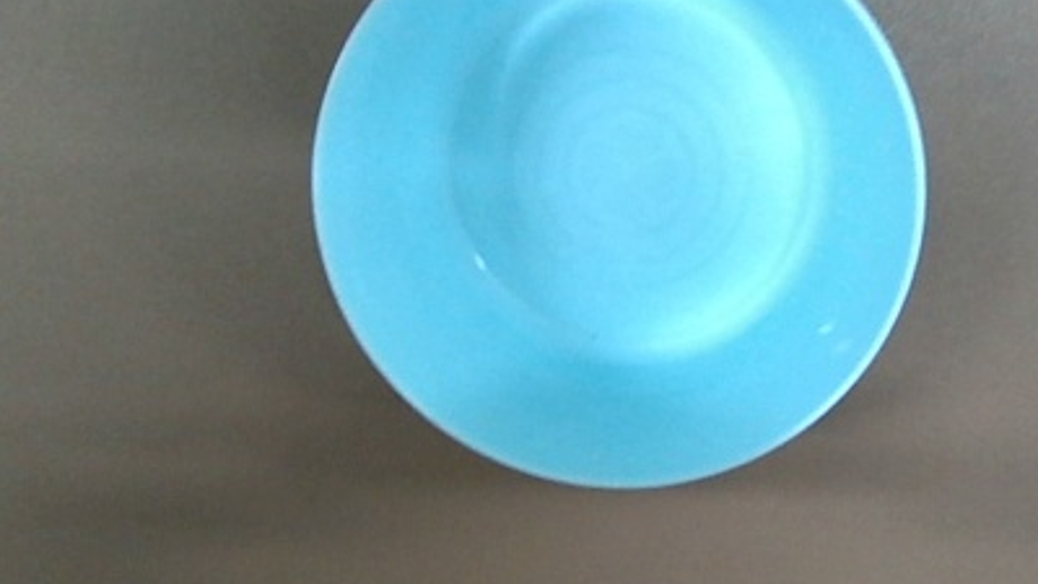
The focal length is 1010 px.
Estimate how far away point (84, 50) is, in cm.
23.2
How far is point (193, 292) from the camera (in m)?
0.25
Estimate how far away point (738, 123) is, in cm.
23.0
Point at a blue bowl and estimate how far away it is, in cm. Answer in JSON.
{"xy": [624, 185], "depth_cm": 23.6}
